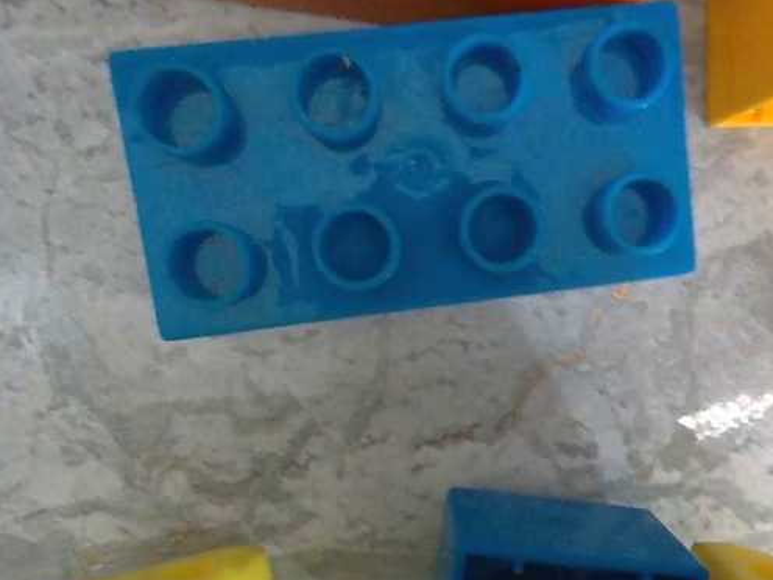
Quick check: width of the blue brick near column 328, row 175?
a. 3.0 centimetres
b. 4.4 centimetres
a. 3.0 centimetres
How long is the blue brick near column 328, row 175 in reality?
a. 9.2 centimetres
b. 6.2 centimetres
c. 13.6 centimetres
b. 6.2 centimetres
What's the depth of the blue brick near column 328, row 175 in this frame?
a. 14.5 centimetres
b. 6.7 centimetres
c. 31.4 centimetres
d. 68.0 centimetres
b. 6.7 centimetres
